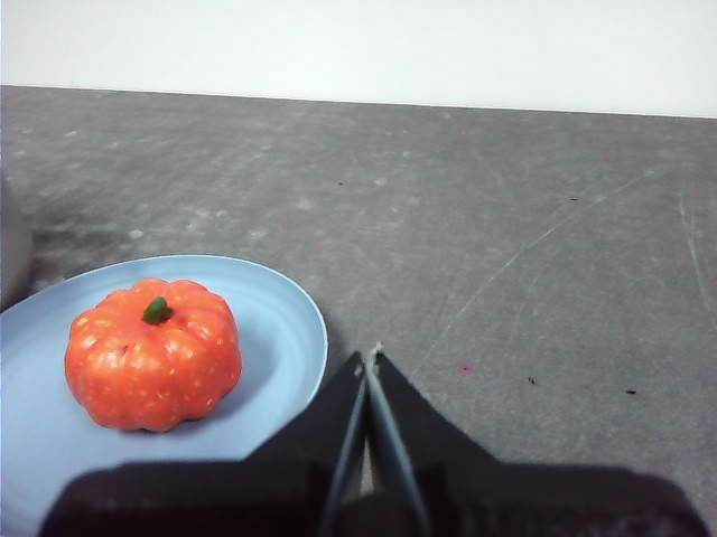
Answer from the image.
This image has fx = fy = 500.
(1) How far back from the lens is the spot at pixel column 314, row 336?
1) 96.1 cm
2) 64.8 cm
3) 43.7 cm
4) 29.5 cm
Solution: 4) 29.5 cm
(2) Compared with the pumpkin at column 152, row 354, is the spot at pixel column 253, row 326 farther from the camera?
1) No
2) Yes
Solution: 2) Yes
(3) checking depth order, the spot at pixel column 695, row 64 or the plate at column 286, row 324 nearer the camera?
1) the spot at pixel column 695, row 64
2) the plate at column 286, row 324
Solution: 2) the plate at column 286, row 324
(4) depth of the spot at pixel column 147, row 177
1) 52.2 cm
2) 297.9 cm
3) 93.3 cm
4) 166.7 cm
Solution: 1) 52.2 cm
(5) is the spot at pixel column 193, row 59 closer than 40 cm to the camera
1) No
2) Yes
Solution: 1) No
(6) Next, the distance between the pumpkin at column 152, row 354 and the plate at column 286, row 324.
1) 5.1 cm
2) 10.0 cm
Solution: 2) 10.0 cm
